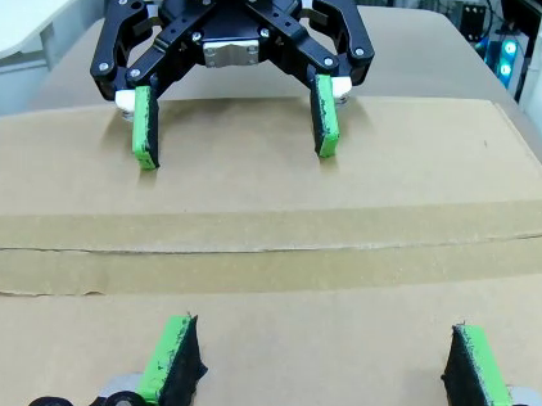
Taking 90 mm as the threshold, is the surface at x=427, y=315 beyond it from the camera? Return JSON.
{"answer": true}
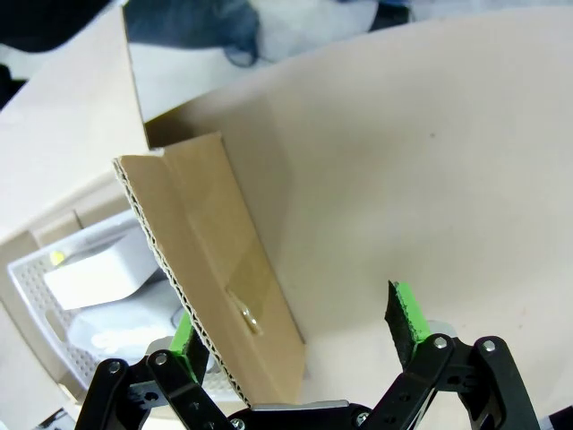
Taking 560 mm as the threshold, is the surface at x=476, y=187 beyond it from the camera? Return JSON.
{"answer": false}
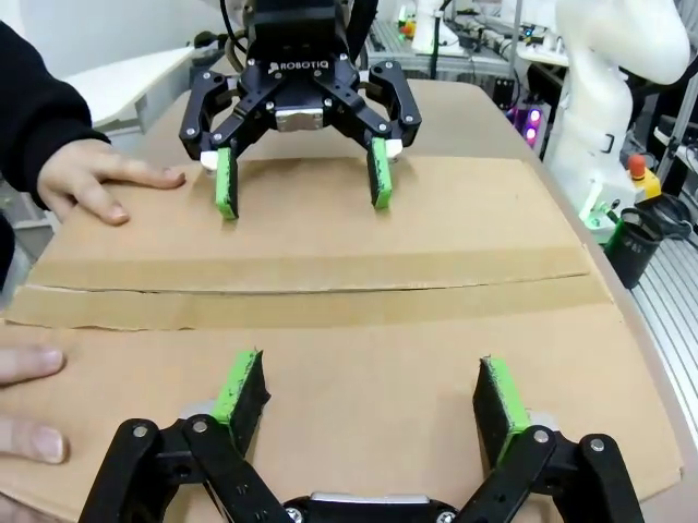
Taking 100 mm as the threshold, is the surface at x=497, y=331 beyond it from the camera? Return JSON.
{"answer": true}
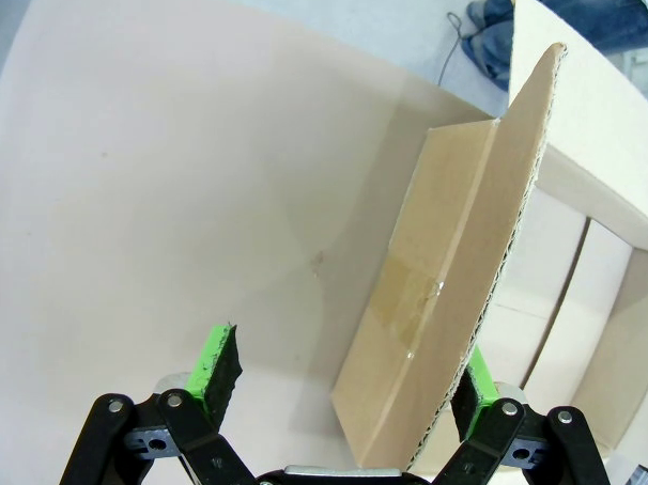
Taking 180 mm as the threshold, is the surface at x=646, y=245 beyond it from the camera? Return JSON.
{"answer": true}
